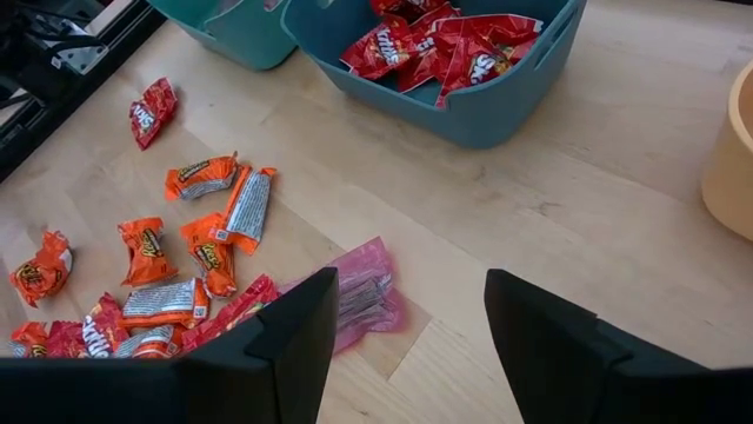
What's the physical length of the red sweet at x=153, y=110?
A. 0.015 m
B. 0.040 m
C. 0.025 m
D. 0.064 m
D.
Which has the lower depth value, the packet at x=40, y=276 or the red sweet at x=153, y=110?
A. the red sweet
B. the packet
B.
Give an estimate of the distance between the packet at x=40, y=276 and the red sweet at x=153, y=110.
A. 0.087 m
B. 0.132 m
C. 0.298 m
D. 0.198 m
D.
